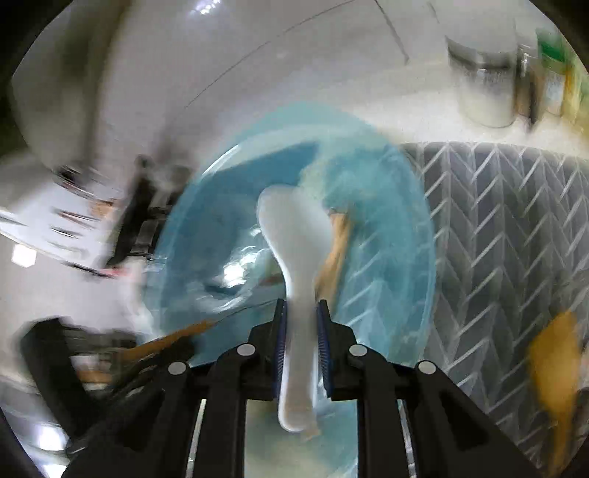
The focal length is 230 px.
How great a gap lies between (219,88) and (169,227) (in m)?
0.277

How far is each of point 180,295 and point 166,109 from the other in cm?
41.5

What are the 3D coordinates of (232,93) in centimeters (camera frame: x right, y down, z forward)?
(-12.0, -28.0, 31.9)

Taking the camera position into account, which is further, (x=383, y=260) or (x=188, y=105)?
(x=188, y=105)

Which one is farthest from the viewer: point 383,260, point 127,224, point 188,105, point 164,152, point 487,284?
point 164,152

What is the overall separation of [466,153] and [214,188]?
27.8cm

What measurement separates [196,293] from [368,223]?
22.5 cm

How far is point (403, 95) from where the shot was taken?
0.231 metres

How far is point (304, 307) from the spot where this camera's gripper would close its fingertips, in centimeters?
0.7

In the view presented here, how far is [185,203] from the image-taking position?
222 millimetres

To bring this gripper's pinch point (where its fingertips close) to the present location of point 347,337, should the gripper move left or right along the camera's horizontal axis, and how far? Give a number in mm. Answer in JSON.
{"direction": "right", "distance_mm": 19}

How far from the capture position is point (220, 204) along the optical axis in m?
0.265

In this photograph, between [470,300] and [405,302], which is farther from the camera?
[405,302]

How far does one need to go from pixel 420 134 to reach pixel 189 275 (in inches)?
12.88

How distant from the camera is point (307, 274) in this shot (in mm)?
138

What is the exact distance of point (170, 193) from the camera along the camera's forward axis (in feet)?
2.192

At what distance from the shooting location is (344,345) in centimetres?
8.4

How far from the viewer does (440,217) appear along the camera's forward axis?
0.178 meters

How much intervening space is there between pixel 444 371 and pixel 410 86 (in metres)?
0.332

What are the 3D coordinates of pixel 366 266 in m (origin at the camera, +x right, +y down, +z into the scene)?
(0.063, 0.016, 0.209)

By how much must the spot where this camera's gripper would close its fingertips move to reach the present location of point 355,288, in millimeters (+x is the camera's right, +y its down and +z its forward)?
(51, 0, 80)

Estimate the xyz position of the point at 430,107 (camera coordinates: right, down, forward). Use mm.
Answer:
(165, -179, 207)

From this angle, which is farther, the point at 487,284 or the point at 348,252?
the point at 348,252

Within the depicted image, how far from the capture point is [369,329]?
18.9 cm

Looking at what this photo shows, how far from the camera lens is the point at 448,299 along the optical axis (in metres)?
0.156

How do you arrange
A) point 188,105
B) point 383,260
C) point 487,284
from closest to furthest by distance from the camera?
1. point 487,284
2. point 383,260
3. point 188,105

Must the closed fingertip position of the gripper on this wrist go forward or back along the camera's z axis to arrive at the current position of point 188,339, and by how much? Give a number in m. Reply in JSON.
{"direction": "forward", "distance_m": 0.031}
